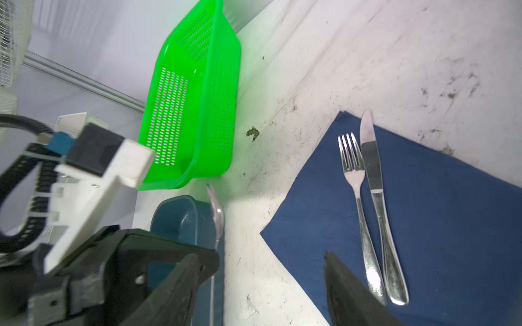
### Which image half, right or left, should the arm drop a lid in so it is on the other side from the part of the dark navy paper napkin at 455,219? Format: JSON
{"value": "left"}

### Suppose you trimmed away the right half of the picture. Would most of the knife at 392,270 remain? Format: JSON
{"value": "no"}

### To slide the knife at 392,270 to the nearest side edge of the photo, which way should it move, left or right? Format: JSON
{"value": "right"}

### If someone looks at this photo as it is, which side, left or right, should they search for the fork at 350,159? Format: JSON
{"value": "right"}

